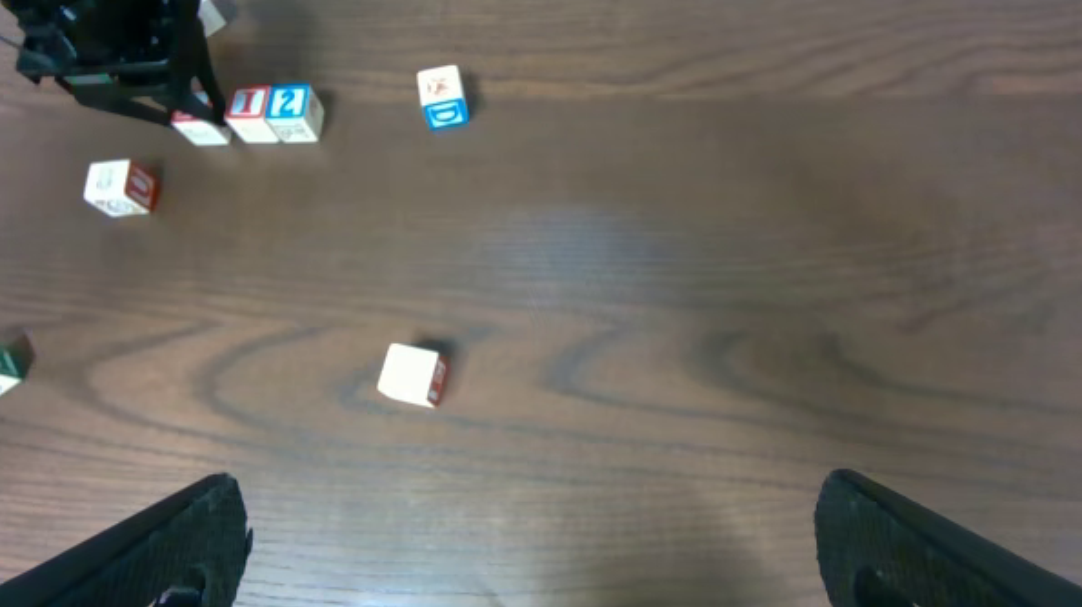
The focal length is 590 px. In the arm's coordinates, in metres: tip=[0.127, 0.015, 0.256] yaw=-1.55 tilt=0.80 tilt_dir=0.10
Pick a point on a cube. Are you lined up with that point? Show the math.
Cube: pixel (411, 380)
Where the gripper would land if it went straight down: (563, 526)
Offset right in the picture ≈ -0.087 m
Offset up in the picture ≈ 0.082 m
Picture right, in the arm's axes = (cos(yaw), sin(yaw)) = (cos(-1.55), sin(-1.55)) = (0.021, -1.000)
Picture up, in the arm's axes = (-sin(yaw), cos(yaw)) = (1.000, 0.021)
Move = offset right × picture right + offset up × picture up = -0.087 × (0.021, -1.000) + 0.082 × (1.000, 0.021) = (0.080, 0.089) m
New position = tip + move = (0.127, 0.015) + (0.080, 0.089) = (0.207, 0.104) m
Length of the move = √(0.080² + 0.089²) = 0.120 m
Lined up (within 0.02 m)? 0.120 ≥ 0.02, so no
